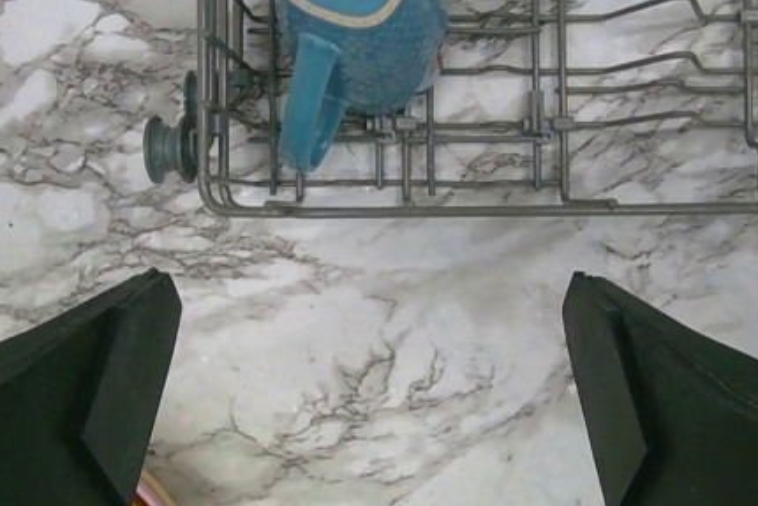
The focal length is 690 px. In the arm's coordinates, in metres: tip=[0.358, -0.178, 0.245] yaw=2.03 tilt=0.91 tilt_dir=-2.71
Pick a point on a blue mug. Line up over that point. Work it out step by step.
Blue mug: at (362, 0)
Where the gripper would land: (374, 253)
Error right in the picture ≈ -0.004 m
Error up in the picture ≈ 0.099 m
Picture right, in the arm's axes = (cos(yaw), sin(yaw)) = (cos(2.03), sin(2.03)) = (-0.443, 0.896)
Picture up, in the arm's axes = (-sin(yaw), cos(yaw)) = (-0.896, -0.443)
Move = error right × picture right + error up × picture up = -0.004 × (-0.443, 0.896) + 0.099 × (-0.896, -0.443) = (-0.087, -0.047) m
Goal = tip + move = (0.358, -0.178) + (-0.087, -0.047) = (0.271, -0.225) m
Distance to move = √((-0.087)² + (-0.047)²) = 0.099 m
Lined up already (within 0.02 m)? 0.099 ≥ 0.02, so no
